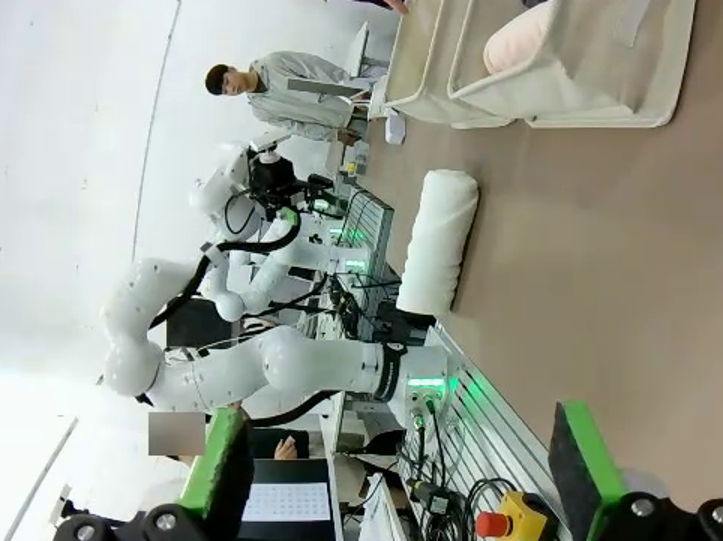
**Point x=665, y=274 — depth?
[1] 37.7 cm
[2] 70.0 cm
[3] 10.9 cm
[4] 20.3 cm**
[1] 37.7 cm

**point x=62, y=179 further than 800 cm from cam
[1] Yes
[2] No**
[2] No

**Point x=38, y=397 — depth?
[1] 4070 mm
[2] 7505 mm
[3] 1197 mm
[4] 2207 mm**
[1] 4070 mm

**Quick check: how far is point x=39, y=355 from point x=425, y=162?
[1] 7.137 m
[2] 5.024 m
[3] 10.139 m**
[2] 5.024 m

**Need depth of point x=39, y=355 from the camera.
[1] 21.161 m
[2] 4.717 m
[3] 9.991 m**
[2] 4.717 m

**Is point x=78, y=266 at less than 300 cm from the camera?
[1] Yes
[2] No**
[2] No

